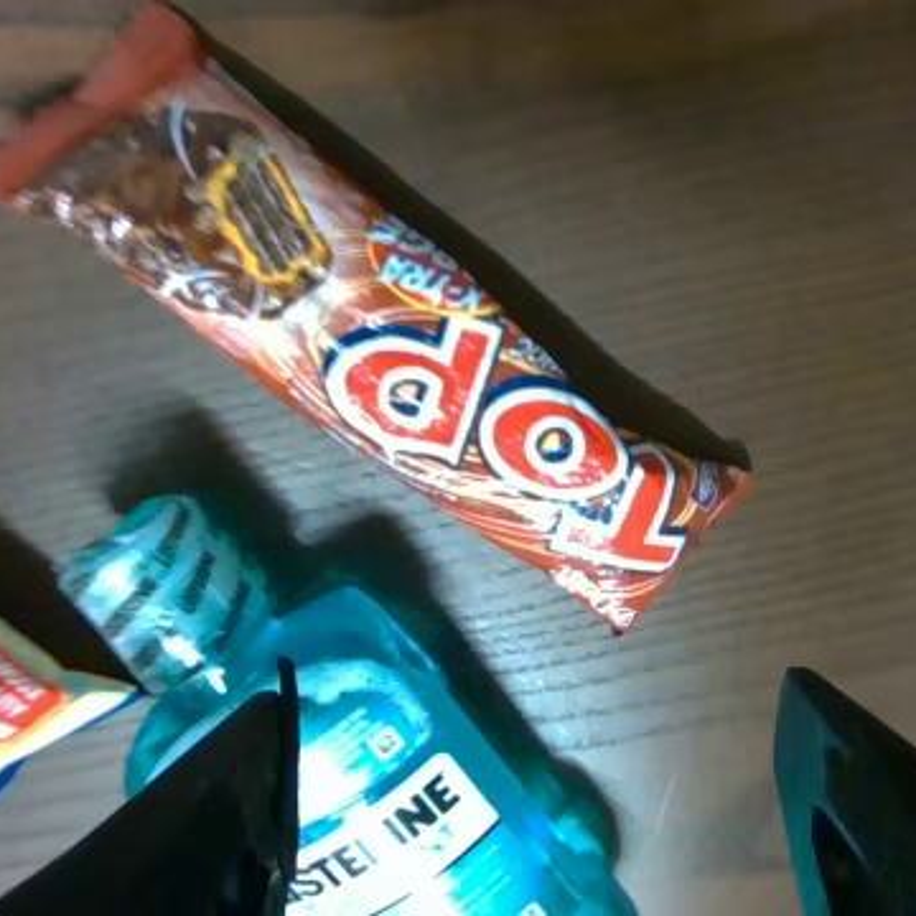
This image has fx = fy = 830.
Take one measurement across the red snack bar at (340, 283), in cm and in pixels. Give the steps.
Actual span ~ 16.3 cm
Edges: (71, 96), (697, 533)
Apparent span = sqrt((697 - 71)**2 + (533 - 96)**2) = 763 px
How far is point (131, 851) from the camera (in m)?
0.066
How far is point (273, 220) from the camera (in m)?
0.164
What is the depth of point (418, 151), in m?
0.181
